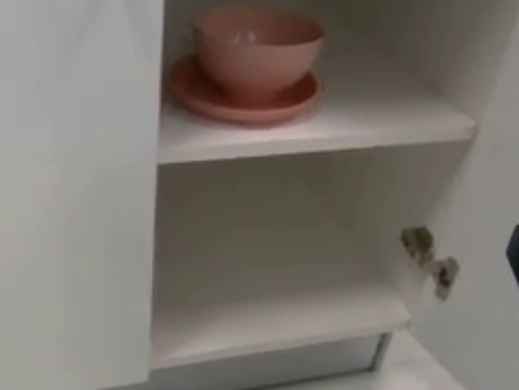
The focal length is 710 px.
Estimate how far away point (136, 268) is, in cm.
70.7
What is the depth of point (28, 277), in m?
0.677
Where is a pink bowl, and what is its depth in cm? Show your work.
Position in the image: (260, 63)
Edge pixels: (198, 53), (318, 53)
Size in the image = 318 - 198 = 120 px
Physical size ≈ 12.2 cm
Distance from the camera = focal length * physical size / size in the image = 710 * 12.2 / 120 = 72.2 cm
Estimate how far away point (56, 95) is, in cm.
57.1
